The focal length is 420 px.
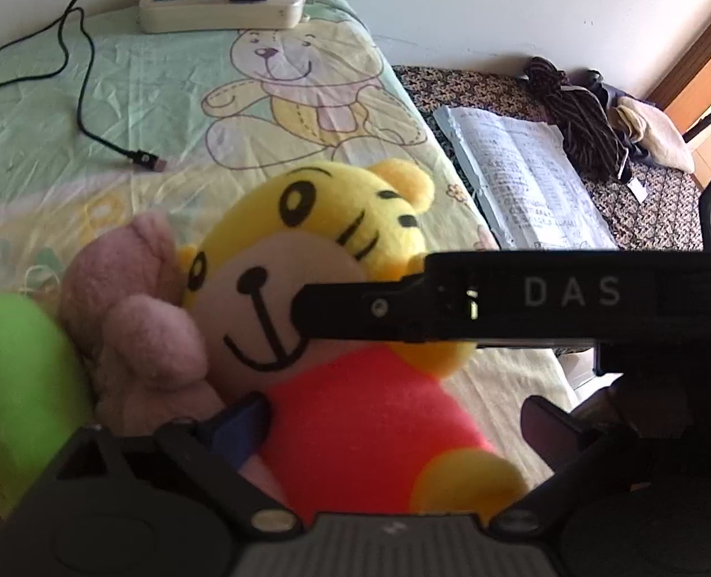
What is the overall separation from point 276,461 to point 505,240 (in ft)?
1.263

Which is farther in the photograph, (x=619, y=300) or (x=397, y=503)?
(x=397, y=503)

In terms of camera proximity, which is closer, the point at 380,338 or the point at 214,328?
the point at 380,338

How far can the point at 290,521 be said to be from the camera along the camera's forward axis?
0.061 m

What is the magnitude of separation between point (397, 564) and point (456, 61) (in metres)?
0.719

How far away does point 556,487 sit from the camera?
0.065m

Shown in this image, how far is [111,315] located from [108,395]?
0.029m

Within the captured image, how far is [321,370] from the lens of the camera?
13.9 centimetres

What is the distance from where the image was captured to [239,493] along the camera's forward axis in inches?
2.66

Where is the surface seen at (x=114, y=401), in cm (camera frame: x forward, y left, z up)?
(12.7, 8.7, -3.9)

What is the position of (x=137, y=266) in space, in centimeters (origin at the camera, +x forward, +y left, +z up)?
(14.9, 8.7, 0.9)

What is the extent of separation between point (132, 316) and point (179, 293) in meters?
0.038

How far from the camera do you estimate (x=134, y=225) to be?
15.8cm

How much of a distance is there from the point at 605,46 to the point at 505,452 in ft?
2.774

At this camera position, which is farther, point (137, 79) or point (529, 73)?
point (529, 73)

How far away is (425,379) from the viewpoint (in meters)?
0.141

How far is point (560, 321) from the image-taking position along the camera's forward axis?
0.080 m

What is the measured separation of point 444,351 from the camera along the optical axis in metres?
0.142

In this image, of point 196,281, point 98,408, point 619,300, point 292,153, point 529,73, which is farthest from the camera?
point 529,73

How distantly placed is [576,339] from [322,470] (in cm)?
8.7

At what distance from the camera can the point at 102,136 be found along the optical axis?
250 mm

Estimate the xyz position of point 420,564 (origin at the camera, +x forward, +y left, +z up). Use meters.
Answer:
(0.049, -0.008, -0.039)

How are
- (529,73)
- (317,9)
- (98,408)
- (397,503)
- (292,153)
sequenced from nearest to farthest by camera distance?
(397,503)
(98,408)
(292,153)
(317,9)
(529,73)
